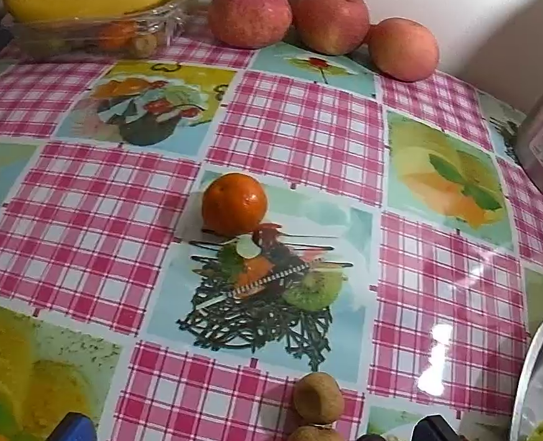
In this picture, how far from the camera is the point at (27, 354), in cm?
Roughly 16.5 centimetres.
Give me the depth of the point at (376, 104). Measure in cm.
32.7 centimetres, roughly.
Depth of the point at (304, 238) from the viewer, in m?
About 0.232 metres.
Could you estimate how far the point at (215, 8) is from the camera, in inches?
I'd estimate 12.7 inches.
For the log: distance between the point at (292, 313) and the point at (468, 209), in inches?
My estimate is 6.7 inches.
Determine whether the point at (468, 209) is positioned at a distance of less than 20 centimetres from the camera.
nope
